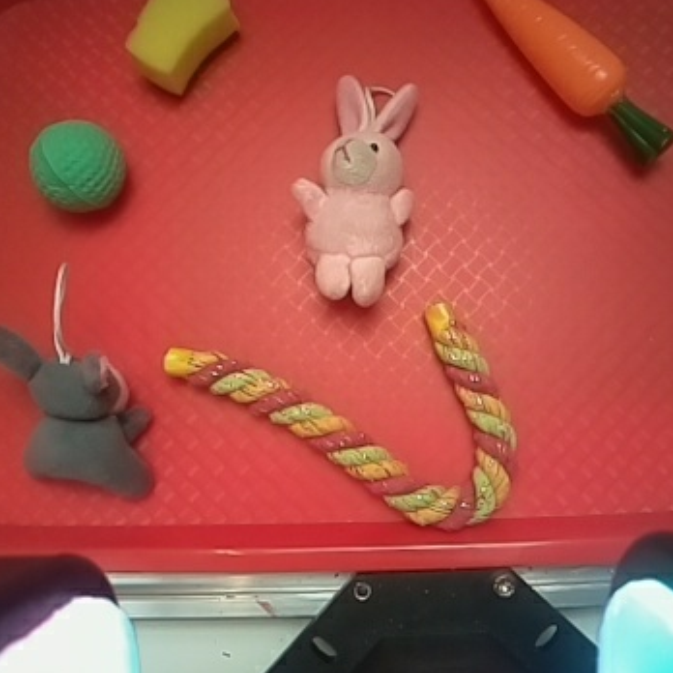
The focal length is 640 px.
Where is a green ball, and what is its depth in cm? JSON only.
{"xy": [80, 165], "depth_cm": 27.9}
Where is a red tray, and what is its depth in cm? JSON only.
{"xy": [672, 277], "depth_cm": 29.6}
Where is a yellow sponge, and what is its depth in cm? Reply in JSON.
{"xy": [182, 26], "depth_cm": 29.3}
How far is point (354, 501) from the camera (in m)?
0.288
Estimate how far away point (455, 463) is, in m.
0.289
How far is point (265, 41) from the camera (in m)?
0.312
